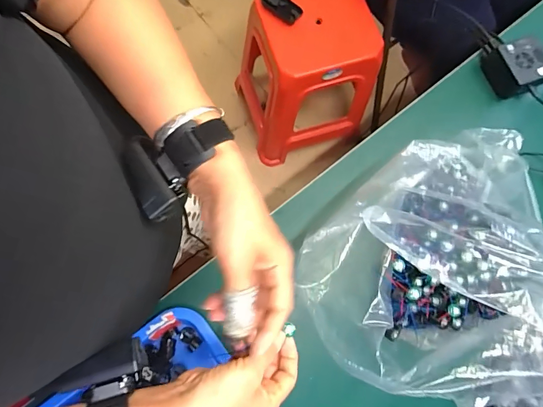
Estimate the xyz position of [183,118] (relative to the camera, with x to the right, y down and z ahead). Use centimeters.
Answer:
(-7.0, -6.8, 28.5)

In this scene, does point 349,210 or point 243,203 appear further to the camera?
point 349,210

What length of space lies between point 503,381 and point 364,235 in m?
0.253

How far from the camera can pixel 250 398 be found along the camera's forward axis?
1.051ft

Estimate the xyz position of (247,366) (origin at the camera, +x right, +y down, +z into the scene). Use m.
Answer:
(-0.022, 0.146, 0.325)

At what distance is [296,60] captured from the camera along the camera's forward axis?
940 mm

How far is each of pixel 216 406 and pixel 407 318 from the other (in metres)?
0.303

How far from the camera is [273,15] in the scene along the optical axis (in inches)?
38.24

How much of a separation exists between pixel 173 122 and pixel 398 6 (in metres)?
0.976

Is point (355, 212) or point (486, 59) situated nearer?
point (355, 212)

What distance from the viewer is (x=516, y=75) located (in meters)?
0.593

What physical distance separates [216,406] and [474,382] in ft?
0.887

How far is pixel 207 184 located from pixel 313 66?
2.405 ft

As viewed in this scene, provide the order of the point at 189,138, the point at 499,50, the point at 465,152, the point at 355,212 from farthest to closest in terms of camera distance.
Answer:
the point at 499,50, the point at 465,152, the point at 355,212, the point at 189,138

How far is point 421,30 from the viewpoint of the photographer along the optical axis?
40.57 inches

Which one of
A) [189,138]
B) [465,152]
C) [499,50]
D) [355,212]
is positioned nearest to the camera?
[189,138]

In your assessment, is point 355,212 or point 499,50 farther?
point 499,50

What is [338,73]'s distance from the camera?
3.166 feet

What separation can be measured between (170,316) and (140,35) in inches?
14.05

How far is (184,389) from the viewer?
0.312 m

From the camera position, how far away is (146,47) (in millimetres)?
277

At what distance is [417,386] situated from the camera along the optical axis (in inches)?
15.30

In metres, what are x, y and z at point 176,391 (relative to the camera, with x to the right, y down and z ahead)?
(-0.083, 0.163, 0.312)
